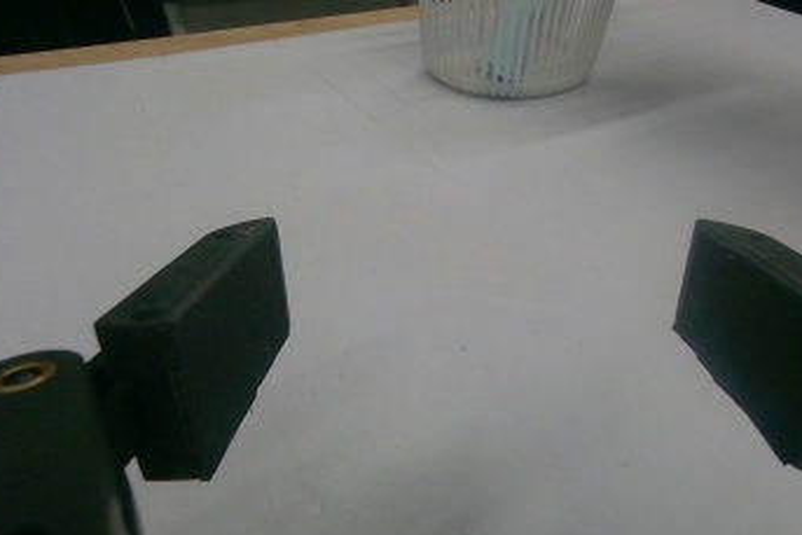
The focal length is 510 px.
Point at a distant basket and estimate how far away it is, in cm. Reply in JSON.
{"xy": [515, 45], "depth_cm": 30.7}
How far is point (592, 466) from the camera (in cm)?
14.9
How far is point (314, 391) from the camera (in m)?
0.161
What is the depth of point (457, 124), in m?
0.303
